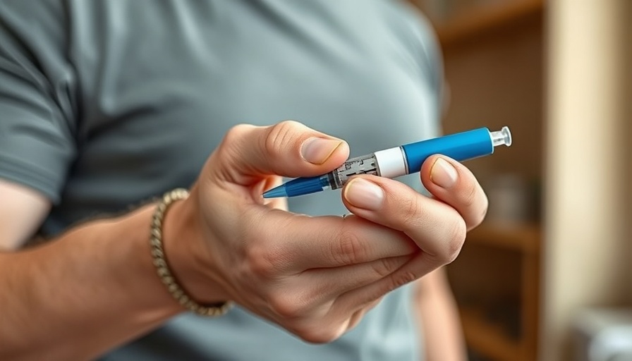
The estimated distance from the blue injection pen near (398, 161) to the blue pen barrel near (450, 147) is 1.1 in.
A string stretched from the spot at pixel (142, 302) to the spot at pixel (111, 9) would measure 8.4 in.
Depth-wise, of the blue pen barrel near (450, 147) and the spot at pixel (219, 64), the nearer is the blue pen barrel near (450, 147).
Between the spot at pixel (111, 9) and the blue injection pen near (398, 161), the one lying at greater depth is the spot at pixel (111, 9).
